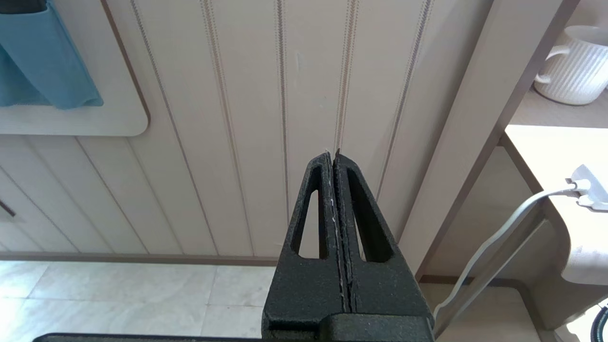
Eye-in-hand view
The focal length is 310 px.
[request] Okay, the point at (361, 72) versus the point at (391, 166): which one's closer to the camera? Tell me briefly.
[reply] It's the point at (361, 72).
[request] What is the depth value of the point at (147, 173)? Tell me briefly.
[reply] Close to 71.9 centimeters.
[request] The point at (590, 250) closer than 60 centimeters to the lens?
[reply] yep
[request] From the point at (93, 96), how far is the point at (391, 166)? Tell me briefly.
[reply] About 59.9 centimeters.
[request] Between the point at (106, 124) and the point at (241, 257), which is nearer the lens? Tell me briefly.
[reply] The point at (106, 124), I think.
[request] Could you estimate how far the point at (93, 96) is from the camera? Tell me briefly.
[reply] 56.0 centimeters.
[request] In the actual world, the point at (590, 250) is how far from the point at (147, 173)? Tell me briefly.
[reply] 77.2 centimeters or so.
